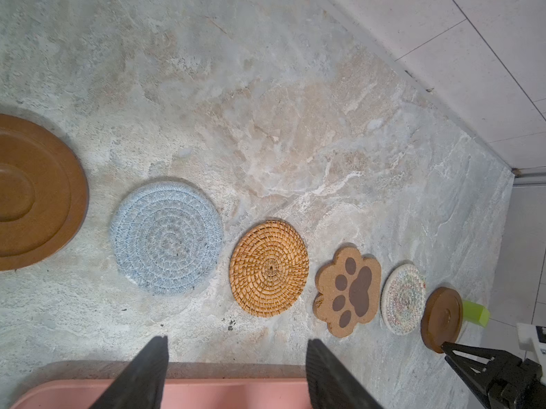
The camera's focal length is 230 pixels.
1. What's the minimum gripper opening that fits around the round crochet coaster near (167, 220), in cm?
Something like 10.3 cm.
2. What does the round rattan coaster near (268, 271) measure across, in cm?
Close to 10.2 cm.
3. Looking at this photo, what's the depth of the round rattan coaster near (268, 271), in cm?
Close to 27.1 cm.
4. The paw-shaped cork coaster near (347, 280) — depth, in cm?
Approximately 31.8 cm.
